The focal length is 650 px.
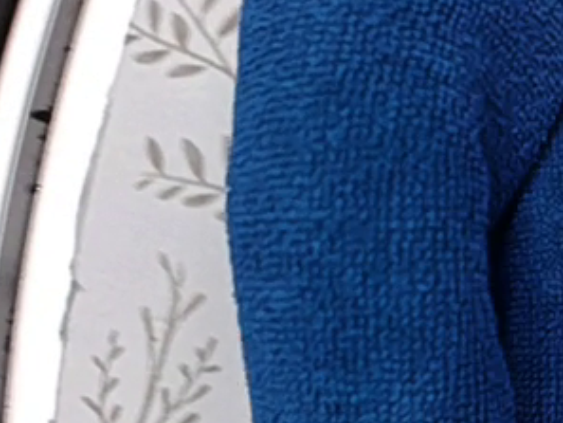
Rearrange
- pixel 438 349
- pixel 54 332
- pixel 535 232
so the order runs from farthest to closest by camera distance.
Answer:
pixel 54 332 > pixel 535 232 > pixel 438 349

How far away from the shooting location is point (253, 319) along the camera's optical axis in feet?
0.23

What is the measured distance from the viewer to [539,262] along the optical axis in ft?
0.29

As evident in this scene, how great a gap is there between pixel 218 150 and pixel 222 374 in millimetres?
38

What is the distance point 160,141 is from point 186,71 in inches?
0.52

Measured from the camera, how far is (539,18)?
0.08 meters

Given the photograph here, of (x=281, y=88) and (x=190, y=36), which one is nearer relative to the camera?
(x=281, y=88)

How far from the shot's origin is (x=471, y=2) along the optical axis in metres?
0.07

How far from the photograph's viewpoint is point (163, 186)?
11.1cm

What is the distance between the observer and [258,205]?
7.1 centimetres

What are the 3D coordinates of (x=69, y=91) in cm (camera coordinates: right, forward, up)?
(-4.0, 11.5, 2.2)

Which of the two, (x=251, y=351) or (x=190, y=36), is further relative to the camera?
(x=190, y=36)

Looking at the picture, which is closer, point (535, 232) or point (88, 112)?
point (535, 232)

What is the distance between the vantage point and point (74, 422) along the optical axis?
0.11 metres

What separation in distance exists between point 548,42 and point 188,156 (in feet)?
0.20

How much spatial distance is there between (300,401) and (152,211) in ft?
0.17

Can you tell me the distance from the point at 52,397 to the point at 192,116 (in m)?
0.06

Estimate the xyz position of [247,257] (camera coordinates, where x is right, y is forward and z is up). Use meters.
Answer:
(-0.004, 0.072, -0.005)

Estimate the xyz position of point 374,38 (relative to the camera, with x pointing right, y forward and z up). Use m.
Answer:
(0.010, 0.071, 0.019)

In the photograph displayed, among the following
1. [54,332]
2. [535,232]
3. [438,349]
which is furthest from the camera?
[54,332]

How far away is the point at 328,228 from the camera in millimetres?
68

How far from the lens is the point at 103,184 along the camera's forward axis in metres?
0.11

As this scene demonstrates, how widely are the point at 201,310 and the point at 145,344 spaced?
0.01 meters
